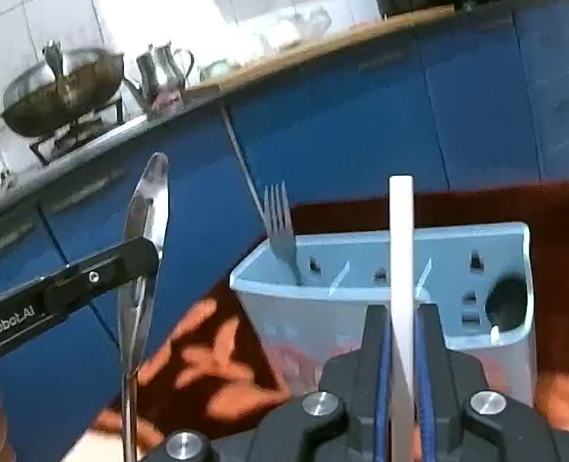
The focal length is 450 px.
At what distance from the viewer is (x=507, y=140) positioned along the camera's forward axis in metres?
1.11

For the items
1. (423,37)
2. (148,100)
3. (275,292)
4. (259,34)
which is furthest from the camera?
(148,100)

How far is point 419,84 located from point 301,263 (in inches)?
29.85

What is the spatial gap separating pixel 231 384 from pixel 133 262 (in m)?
0.20

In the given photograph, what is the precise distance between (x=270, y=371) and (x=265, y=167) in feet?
1.69

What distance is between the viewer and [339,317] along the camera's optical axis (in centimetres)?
25.1

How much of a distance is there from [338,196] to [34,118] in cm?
66.6

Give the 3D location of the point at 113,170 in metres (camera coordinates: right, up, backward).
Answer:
(-0.302, 0.098, -0.729)

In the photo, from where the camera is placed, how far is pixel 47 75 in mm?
741

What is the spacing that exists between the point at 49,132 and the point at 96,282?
0.81 meters

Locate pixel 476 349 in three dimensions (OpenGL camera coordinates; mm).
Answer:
(99, -65, -215)

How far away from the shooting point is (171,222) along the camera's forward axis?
79.9 cm

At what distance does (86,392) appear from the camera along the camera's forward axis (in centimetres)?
79.5

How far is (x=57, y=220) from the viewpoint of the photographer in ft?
2.33

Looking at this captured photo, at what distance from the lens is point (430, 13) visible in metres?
0.91

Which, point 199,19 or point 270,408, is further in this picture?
point 199,19

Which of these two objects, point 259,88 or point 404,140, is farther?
point 404,140

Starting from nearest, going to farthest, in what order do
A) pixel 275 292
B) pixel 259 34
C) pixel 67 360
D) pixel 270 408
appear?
pixel 275 292, pixel 270 408, pixel 67 360, pixel 259 34

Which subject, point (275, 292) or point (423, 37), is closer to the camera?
point (275, 292)

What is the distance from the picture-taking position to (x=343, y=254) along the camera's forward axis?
31.0 cm

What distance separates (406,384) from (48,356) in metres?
0.83

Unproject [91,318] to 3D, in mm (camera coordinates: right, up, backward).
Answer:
(-370, -164, -773)

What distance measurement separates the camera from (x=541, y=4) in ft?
3.40
